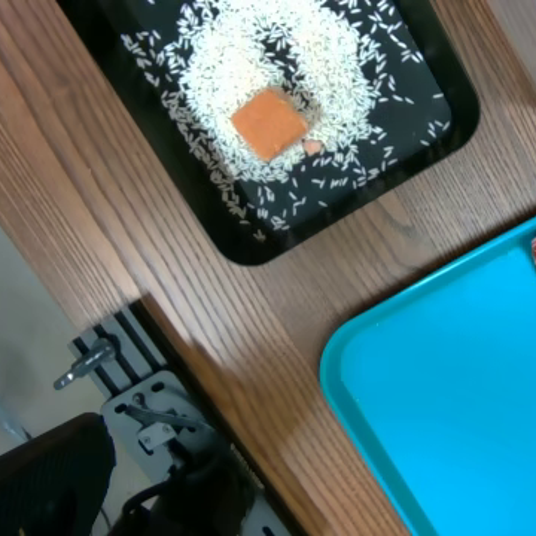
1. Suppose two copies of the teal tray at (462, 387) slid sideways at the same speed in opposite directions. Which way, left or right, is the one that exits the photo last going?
Left
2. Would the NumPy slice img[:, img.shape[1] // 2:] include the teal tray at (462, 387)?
Yes
